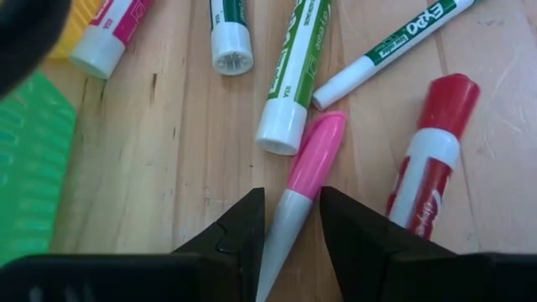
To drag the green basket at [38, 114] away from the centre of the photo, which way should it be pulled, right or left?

Left

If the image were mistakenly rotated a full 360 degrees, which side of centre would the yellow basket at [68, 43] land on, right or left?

Left

